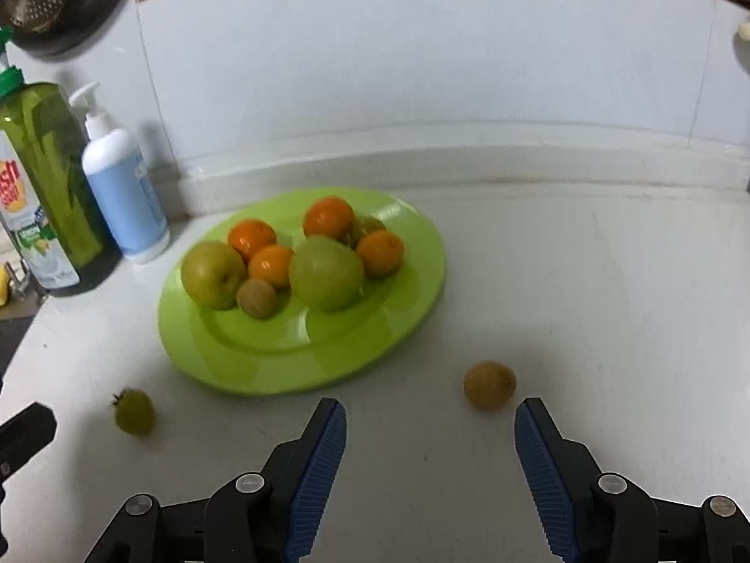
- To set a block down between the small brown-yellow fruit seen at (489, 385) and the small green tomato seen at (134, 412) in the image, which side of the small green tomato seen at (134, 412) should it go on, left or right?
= right
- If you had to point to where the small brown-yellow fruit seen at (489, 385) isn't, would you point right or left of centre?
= left
